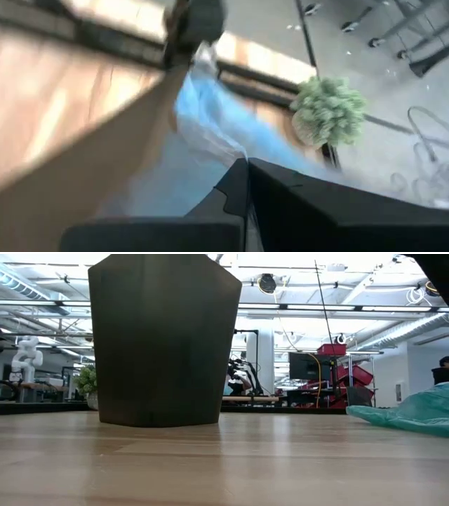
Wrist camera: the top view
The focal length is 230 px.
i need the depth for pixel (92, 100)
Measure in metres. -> approximately 0.380 metres
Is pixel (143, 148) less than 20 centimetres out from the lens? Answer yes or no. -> no
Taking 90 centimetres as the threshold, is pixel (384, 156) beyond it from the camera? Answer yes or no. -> yes
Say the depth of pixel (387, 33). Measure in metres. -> approximately 2.788 metres
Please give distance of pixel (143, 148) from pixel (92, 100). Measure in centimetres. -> approximately 11.9 centimetres
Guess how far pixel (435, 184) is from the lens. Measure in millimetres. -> approximately 2042 millimetres
